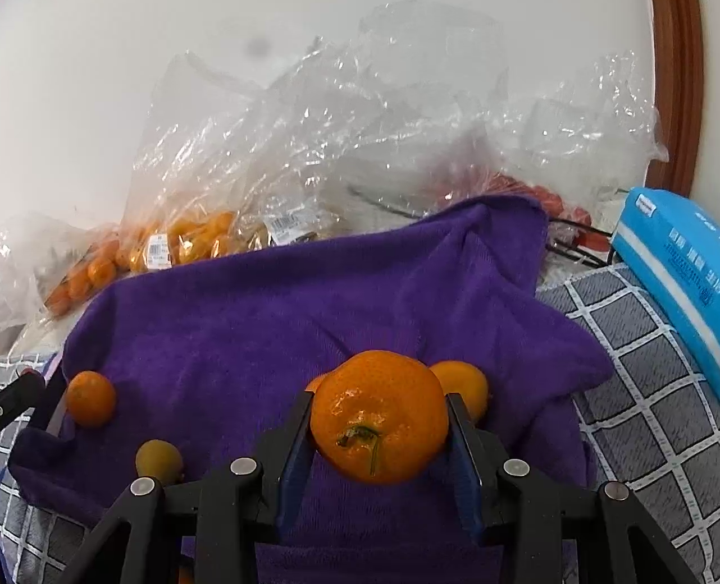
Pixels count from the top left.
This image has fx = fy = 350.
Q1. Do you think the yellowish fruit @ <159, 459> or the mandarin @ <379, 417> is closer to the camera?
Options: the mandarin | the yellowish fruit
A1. the mandarin

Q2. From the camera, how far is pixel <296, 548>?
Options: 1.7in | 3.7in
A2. 3.7in

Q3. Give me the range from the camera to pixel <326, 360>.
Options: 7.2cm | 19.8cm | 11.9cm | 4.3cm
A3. 19.8cm

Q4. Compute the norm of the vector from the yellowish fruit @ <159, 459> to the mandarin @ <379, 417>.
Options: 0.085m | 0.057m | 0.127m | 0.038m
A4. 0.127m

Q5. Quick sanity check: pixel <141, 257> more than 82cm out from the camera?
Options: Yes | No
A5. No

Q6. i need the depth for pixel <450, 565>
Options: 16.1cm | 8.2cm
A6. 8.2cm

